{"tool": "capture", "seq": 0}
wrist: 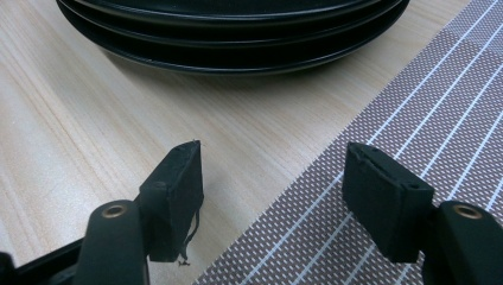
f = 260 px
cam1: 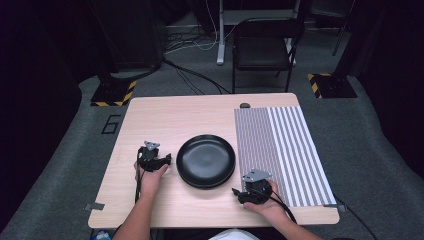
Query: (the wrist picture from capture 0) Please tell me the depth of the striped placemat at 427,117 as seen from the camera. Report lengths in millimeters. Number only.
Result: 127
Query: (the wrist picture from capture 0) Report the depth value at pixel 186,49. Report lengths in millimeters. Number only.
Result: 108
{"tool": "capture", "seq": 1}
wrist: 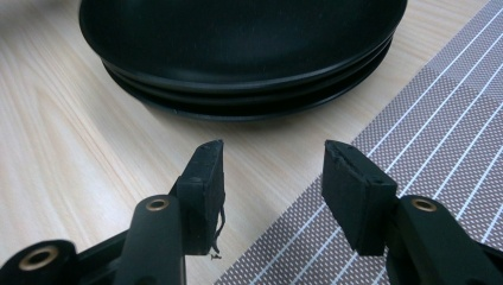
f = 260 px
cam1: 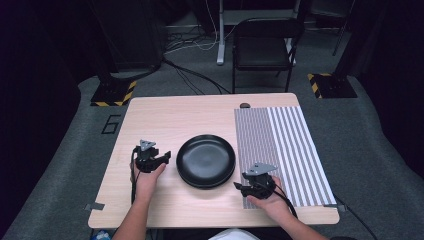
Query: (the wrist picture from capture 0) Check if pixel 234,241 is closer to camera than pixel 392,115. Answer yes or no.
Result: Yes.
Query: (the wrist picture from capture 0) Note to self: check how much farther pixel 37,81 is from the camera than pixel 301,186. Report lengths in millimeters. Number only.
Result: 31
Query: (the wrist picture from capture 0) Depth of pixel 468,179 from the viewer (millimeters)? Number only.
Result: 110
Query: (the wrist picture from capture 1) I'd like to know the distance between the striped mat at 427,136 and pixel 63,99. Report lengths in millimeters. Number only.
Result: 249
